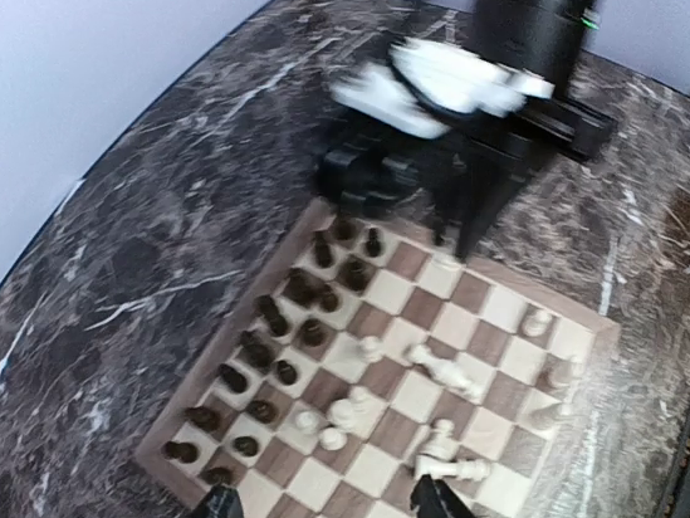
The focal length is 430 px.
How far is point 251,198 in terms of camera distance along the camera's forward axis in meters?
0.430

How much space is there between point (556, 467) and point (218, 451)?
0.806 ft

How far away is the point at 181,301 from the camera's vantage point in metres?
0.380

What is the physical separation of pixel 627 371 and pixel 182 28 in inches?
27.39

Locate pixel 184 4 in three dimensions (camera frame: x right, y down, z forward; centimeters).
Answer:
(-23.2, -38.0, 53.3)

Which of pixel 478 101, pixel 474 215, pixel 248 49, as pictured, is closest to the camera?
pixel 478 101

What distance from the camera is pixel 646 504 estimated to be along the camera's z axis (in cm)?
24.8

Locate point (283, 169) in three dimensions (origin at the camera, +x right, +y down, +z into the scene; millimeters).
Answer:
(-64, -95, 445)

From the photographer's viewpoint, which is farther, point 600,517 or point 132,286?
point 132,286

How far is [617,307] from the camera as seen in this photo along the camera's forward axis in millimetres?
333

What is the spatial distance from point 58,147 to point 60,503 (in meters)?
0.421

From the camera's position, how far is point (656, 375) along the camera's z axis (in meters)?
0.298

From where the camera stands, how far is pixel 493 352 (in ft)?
0.997

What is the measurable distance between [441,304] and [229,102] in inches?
14.67

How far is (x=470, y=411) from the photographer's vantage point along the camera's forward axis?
0.285m

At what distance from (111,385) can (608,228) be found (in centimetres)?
49.8

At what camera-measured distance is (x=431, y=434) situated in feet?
0.917

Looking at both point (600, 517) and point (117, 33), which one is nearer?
point (600, 517)

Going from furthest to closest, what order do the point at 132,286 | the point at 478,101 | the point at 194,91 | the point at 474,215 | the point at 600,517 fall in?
1. the point at 194,91
2. the point at 132,286
3. the point at 600,517
4. the point at 474,215
5. the point at 478,101

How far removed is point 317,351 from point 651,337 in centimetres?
29.6

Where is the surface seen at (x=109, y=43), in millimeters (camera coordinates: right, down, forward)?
(-303, -287, 459)

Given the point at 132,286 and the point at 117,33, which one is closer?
the point at 132,286

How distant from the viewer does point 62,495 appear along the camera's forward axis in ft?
0.959
